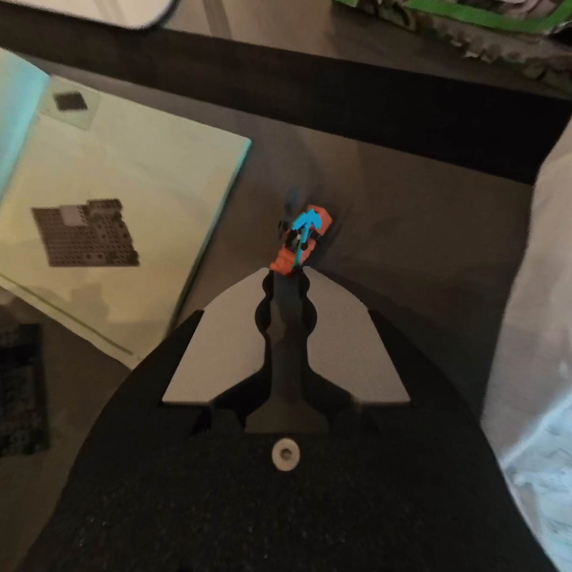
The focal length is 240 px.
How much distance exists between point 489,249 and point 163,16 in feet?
0.939

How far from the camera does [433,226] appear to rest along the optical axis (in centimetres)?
13.5

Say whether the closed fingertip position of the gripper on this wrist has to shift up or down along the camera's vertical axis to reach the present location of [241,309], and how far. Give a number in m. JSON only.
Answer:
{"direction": "down", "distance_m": 0.018}

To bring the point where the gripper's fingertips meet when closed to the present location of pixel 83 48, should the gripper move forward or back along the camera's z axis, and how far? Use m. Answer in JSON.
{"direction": "forward", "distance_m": 0.060}

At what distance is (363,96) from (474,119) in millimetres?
64

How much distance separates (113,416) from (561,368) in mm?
150

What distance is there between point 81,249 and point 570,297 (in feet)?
0.940

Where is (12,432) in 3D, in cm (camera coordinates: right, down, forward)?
(-21.0, 11.3, 18.5)

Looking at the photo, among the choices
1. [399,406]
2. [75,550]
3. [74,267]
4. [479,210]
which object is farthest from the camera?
[74,267]

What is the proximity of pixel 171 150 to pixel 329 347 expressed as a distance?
18.2 centimetres

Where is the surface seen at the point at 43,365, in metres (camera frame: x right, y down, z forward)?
(-0.191, 0.063, 0.189)

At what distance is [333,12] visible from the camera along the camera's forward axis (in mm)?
158

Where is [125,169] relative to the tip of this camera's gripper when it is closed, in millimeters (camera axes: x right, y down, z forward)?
(-122, -80, 39)

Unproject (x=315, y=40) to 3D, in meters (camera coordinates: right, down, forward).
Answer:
(0.020, -0.162, 0.159)

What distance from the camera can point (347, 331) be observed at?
8.5cm

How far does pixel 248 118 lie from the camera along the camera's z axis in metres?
0.166

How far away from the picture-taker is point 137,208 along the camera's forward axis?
0.584ft

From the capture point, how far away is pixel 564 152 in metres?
0.104

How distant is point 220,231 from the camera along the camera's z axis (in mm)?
163

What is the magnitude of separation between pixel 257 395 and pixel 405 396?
1.63 inches

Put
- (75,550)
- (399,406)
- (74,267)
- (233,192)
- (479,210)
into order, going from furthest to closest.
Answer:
1. (74,267)
2. (233,192)
3. (479,210)
4. (399,406)
5. (75,550)

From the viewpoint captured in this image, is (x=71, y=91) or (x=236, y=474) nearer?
(x=236, y=474)

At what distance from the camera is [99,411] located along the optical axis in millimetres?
174

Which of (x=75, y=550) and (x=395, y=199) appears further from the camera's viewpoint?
(x=395, y=199)

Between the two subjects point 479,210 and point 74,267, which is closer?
point 479,210

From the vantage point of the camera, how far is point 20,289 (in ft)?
0.642

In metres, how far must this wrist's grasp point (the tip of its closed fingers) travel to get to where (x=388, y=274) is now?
0.059
